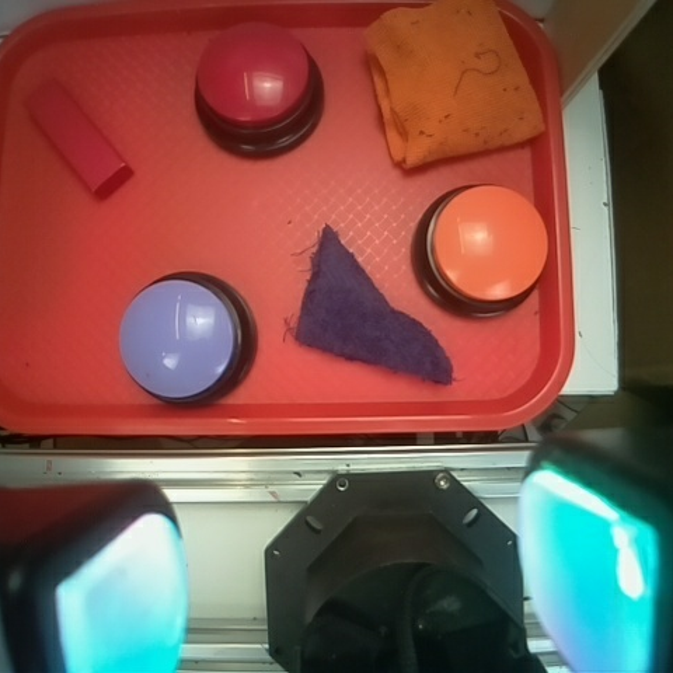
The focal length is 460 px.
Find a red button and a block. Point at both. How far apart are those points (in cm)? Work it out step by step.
Red button: at (260, 84), depth ≈ 27.3 cm
Block: at (77, 136), depth ≈ 29.4 cm
Difference across the image ≈ 12.8 cm
Depth difference = 29.4 - 27.3 = 2.1 cm
Distance = sqrt(difference across the image^2 + depth difference^2) = sqrt(12.8^2 + 2.1^2) = 13.0 cm
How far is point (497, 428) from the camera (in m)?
0.295
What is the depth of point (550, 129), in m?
0.306
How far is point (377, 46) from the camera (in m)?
0.289
